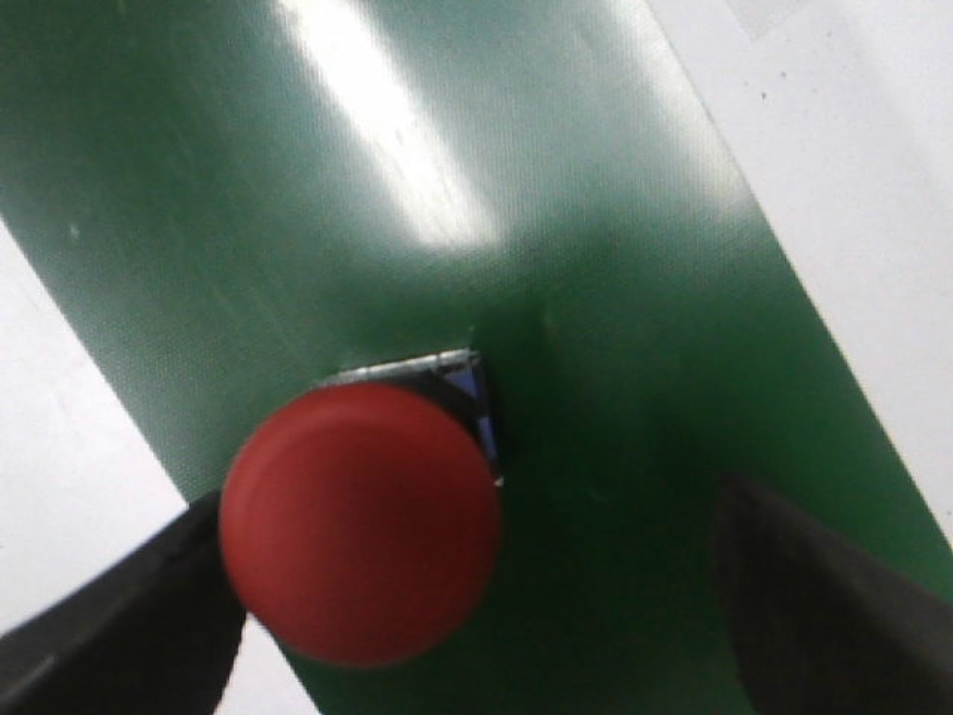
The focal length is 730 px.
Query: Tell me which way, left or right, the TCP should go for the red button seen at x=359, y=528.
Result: Left
